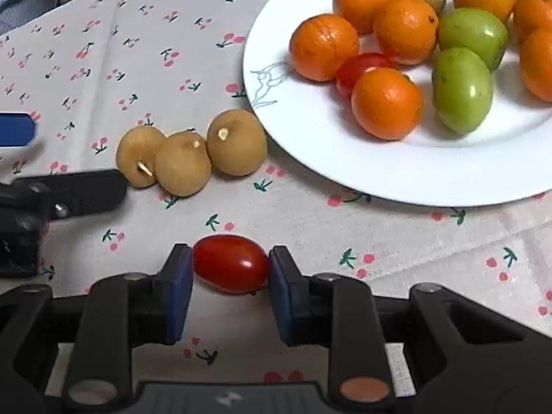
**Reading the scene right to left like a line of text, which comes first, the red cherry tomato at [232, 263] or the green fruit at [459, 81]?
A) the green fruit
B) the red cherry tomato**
A) the green fruit

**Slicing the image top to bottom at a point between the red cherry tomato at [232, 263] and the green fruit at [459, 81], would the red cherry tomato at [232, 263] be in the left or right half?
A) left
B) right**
A) left

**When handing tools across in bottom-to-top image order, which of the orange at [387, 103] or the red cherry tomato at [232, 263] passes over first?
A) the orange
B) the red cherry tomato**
B) the red cherry tomato

